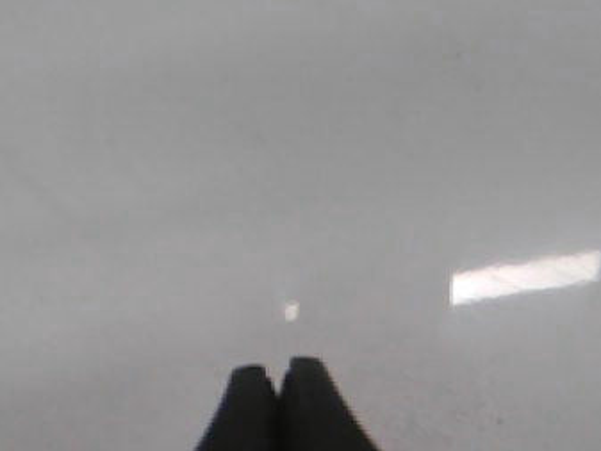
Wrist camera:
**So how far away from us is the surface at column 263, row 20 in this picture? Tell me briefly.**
18.5 cm or so.

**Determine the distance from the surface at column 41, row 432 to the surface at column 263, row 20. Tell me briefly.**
Roughly 10.1 cm.

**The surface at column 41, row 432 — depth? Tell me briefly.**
Roughly 19.1 cm.

